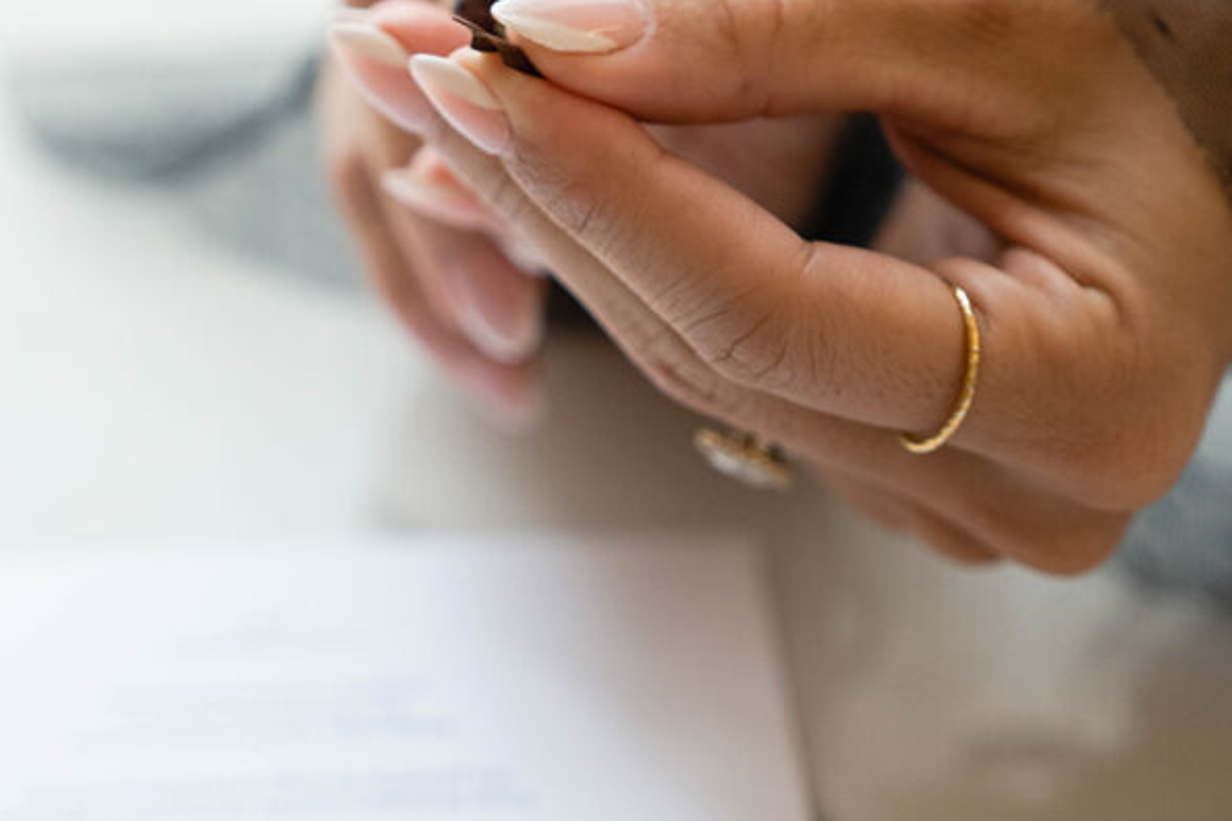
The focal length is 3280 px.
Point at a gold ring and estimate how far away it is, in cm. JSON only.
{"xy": [967, 378], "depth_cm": 37.2}
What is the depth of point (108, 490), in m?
0.451
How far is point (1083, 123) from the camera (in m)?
0.384
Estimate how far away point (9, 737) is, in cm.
40.8
